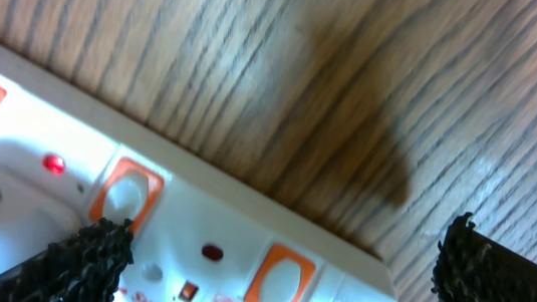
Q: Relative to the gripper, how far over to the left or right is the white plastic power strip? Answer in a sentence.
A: The sideways correction needed to align the end effector with the white plastic power strip is 0.018 metres left.
